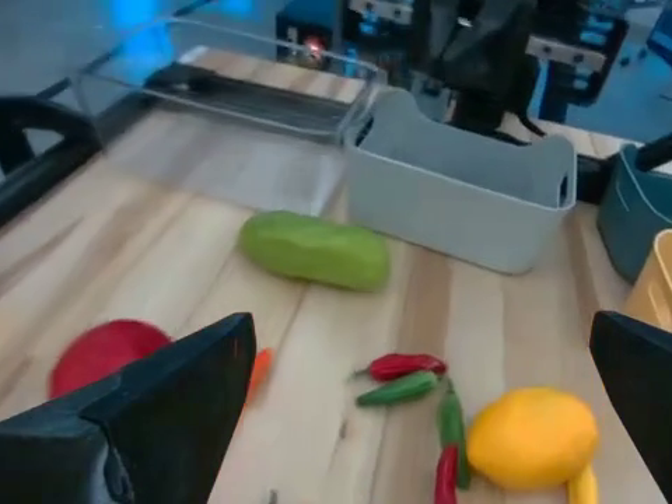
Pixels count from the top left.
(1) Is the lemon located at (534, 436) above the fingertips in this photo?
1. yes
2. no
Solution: 2
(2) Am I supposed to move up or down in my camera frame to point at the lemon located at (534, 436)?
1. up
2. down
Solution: 2
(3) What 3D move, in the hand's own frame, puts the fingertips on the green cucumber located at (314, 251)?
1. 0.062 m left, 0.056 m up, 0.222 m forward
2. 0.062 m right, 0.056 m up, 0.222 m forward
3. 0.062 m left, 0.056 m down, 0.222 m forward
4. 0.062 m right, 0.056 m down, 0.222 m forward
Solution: 3
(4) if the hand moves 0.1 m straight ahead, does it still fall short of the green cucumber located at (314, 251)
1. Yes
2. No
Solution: 1
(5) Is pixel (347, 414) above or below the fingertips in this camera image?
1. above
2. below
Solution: 2
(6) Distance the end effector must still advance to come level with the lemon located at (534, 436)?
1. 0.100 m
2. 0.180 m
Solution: 1
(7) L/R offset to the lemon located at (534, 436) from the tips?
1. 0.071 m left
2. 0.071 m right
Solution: 2
